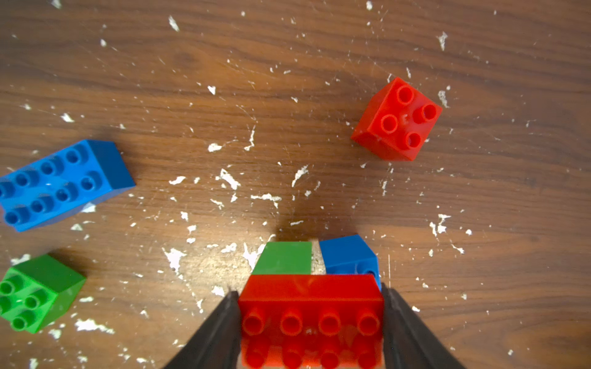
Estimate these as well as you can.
<question>Between the green leg brick near column 286, row 258 and the long blue lego brick near column 81, row 176, which has the smaller pixel column number, counting from the image's left edge: the green leg brick near column 286, row 258 or the long blue lego brick near column 81, row 176?</question>
<answer>the long blue lego brick</answer>
<question>To blur out the long blue lego brick near column 81, row 176 for privacy, which half of the image can stay sharp, right or left?</question>
<answer>right</answer>
